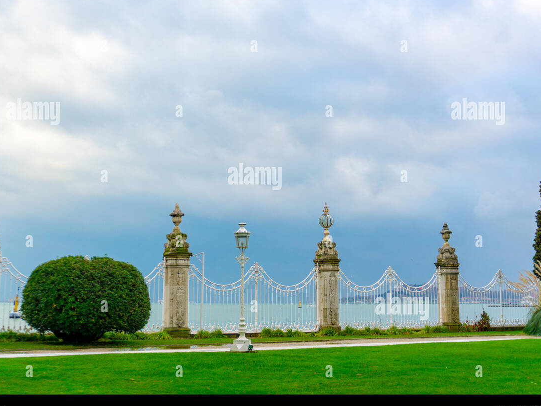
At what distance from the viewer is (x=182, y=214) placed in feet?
61.5

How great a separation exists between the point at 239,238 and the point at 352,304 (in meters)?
9.04

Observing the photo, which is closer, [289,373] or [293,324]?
[289,373]

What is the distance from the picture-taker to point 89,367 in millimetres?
10444

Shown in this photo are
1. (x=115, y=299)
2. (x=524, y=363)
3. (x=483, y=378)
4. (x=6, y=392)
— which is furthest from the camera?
(x=115, y=299)

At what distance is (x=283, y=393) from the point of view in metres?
8.30

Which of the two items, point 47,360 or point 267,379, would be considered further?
point 47,360

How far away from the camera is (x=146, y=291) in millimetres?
15597

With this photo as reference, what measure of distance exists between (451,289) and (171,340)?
12.4 meters

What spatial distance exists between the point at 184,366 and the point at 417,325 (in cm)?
1426

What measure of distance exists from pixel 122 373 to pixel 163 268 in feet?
27.8

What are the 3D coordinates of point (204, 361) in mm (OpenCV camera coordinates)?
(-1352, 3223, 11648)

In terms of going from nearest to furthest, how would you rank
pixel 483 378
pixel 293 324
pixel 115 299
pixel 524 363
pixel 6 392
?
pixel 6 392, pixel 483 378, pixel 524 363, pixel 115 299, pixel 293 324

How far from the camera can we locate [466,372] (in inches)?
413

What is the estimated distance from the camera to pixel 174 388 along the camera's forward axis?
8564mm

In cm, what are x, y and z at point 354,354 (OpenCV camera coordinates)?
(196, 352, 1340)

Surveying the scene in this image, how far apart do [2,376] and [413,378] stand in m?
6.87

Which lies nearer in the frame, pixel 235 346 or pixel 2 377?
pixel 2 377

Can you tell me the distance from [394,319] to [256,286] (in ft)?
20.8

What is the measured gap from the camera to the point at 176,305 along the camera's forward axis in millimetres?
17926

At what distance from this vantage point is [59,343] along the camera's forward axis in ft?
49.2

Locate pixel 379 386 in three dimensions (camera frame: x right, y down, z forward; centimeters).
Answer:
(166, 281, 885)

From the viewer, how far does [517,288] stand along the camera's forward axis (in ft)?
73.1
